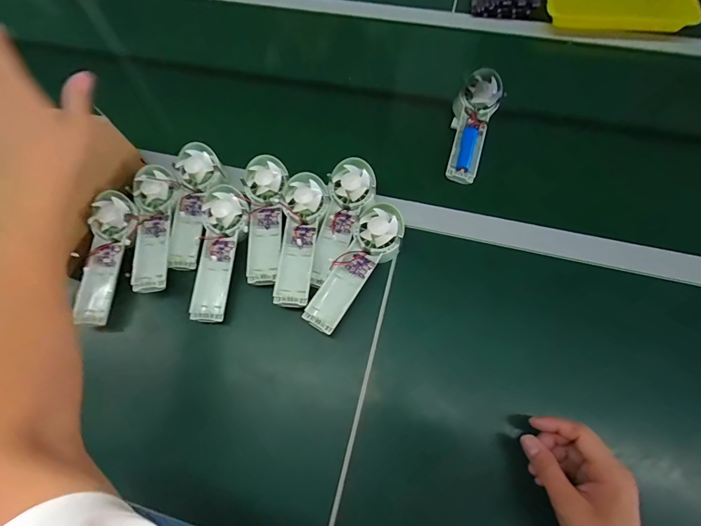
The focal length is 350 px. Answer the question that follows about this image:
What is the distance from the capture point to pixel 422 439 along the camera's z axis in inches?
16.39

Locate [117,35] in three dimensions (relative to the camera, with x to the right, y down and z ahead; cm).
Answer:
(-61.7, -60.0, 93.7)

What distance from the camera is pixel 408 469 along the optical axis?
0.413 m

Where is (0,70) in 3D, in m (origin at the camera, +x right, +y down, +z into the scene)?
(-0.309, -0.170, 0.313)

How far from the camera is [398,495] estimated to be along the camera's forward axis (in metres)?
0.406

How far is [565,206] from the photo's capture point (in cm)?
98.3

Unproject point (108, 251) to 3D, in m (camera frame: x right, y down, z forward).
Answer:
(-0.321, -0.015, 0.470)

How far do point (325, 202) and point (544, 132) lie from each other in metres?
0.433

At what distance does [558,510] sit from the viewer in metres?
0.318

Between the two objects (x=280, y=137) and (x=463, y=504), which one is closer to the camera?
(x=463, y=504)

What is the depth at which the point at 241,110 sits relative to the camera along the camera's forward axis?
695 mm

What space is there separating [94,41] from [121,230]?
0.811m

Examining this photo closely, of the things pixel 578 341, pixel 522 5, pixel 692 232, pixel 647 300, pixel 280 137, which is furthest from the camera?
pixel 692 232

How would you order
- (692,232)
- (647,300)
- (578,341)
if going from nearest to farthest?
(647,300)
(578,341)
(692,232)

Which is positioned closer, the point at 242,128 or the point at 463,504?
the point at 463,504

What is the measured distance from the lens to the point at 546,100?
713mm

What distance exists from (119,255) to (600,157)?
2.657 feet

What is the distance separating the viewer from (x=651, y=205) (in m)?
0.776

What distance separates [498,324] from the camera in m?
0.572

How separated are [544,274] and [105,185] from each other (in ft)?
2.059

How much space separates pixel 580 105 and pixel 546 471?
0.622 meters

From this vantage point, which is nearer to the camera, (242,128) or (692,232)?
(242,128)

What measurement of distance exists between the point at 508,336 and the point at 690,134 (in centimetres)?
41.3
